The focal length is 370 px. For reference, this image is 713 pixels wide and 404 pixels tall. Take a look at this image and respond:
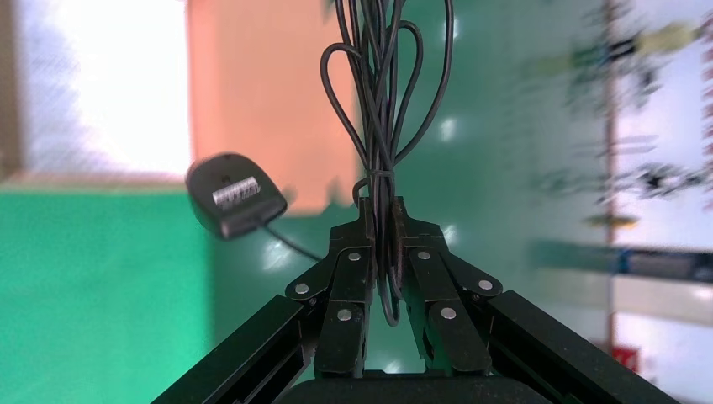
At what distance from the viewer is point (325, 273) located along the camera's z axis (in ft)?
0.36

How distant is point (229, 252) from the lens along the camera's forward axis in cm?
49.0

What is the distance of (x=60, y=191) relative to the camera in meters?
0.35

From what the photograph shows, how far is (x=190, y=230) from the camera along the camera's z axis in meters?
0.45

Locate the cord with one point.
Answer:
(382, 109)
